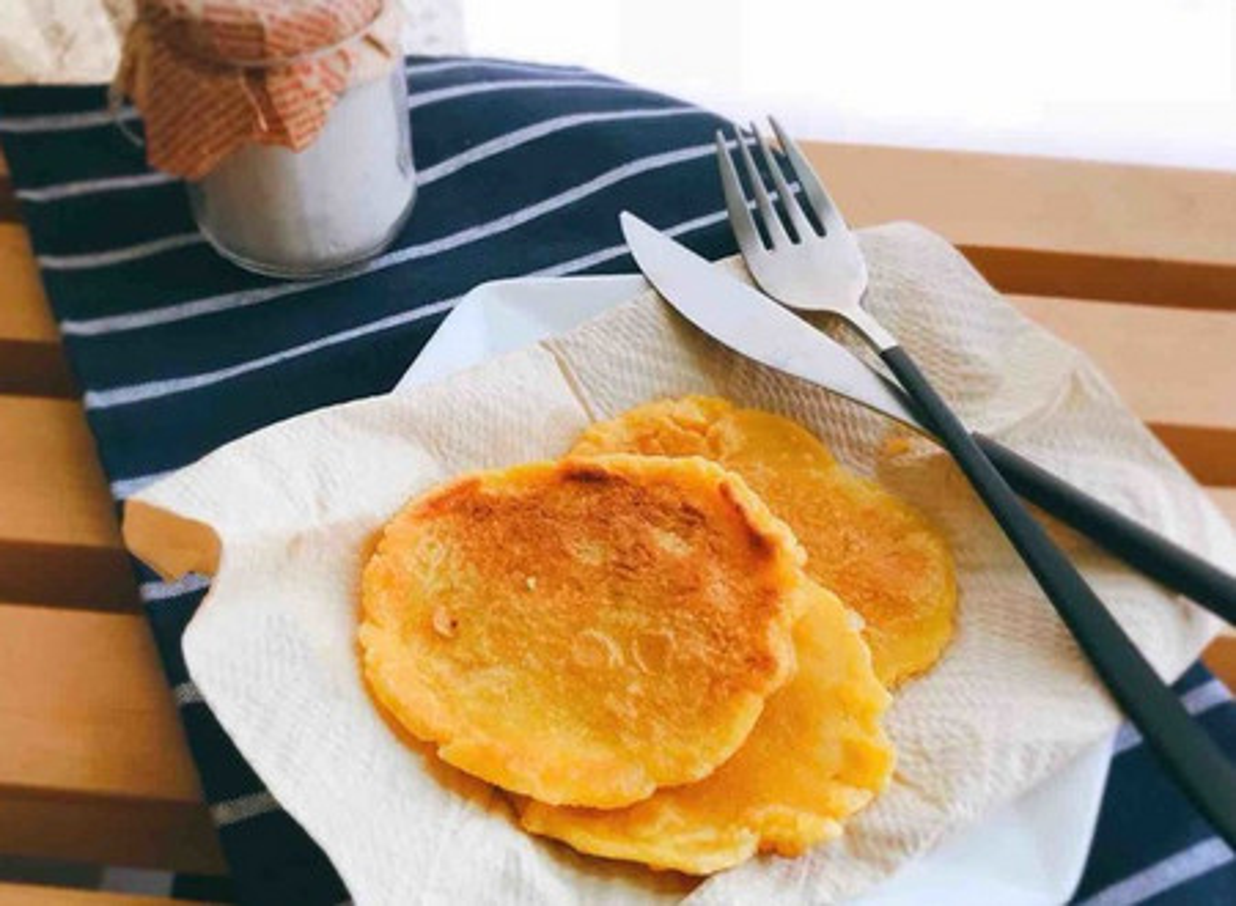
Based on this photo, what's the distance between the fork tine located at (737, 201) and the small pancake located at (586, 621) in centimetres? 14.5 centimeters
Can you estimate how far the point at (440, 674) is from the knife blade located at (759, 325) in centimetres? 12.6 centimeters
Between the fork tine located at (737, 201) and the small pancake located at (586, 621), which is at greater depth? the fork tine
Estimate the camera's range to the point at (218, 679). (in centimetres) 45.9 centimeters
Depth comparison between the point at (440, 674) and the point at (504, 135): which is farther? the point at (504, 135)
